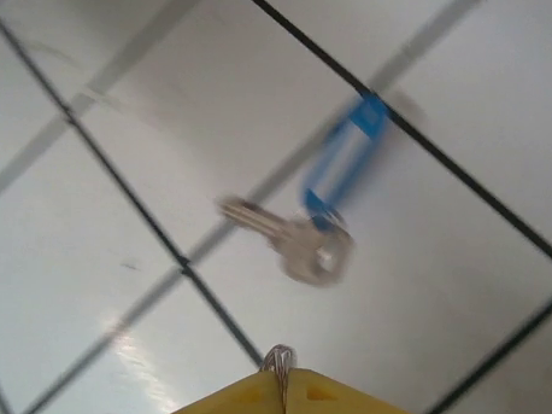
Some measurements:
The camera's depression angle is 68 deg.
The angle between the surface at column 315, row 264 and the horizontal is 2 deg.
